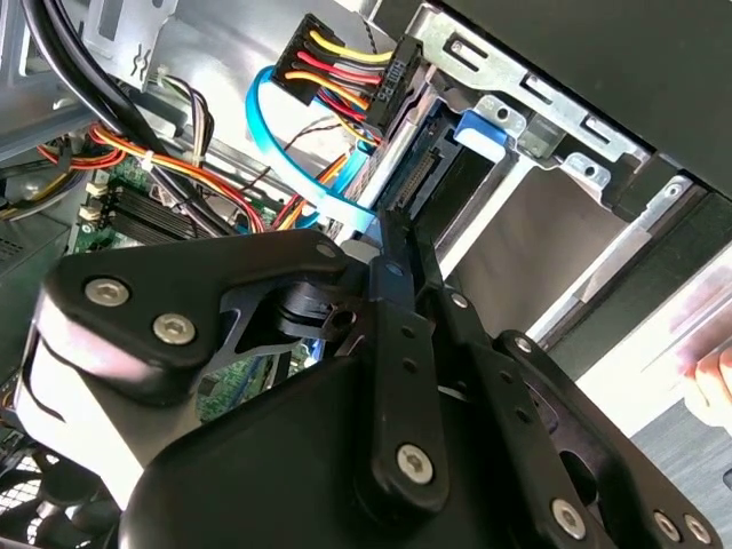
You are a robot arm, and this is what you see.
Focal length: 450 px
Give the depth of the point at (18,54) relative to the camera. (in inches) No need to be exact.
7 inches.
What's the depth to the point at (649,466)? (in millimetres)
90 millimetres.
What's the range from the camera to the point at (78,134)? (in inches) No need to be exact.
11 inches.
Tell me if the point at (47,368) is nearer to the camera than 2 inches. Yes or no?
No.
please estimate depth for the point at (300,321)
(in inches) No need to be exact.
4 inches.
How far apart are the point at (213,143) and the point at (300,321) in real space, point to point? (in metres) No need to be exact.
0.24 metres.
